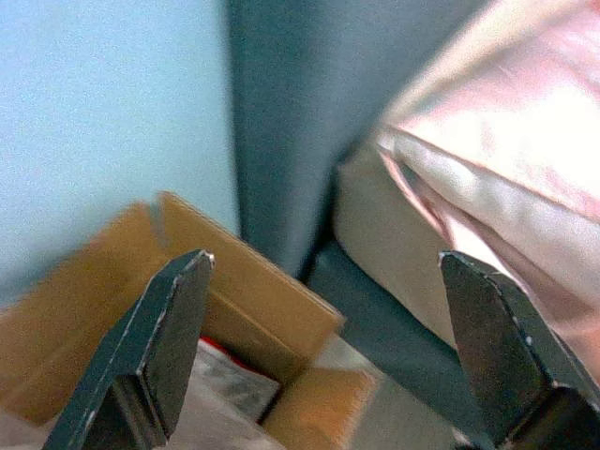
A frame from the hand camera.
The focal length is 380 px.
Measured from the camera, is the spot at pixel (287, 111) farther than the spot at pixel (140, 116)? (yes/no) Yes.
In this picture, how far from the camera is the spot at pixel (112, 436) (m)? 0.065
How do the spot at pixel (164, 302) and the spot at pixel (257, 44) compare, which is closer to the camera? spot at pixel (164, 302)
